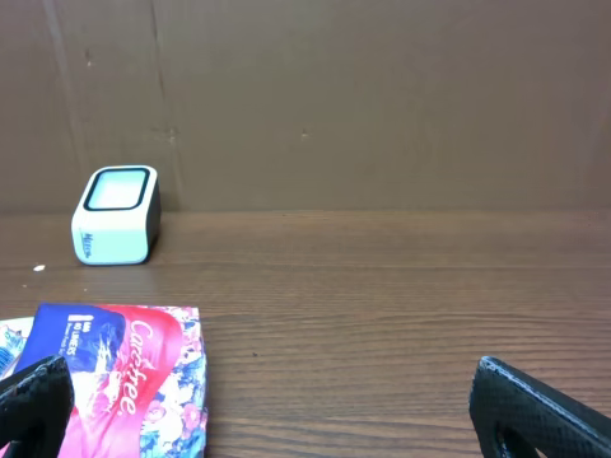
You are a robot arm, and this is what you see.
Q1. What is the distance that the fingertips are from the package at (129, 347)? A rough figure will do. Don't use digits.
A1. twenty-one centimetres

